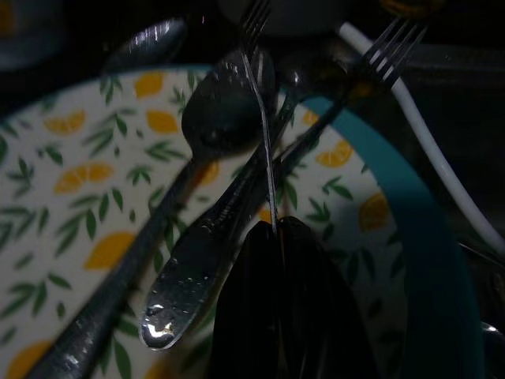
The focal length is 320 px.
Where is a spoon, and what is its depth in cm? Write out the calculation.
Location: (155, 45)
Opposite edges: (103, 65), (186, 32)
Apparent size = sqrt((186 - 103)^2 + (65 - 32)^2) = 89 px
Physical size ≈ 6.1 cm
Distance from the camera = focal length * physical size / apparent size = 320 * 6.1 / 89 = 21.9 cm
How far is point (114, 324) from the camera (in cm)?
10.8
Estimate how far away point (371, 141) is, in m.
0.15
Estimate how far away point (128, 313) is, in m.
0.11
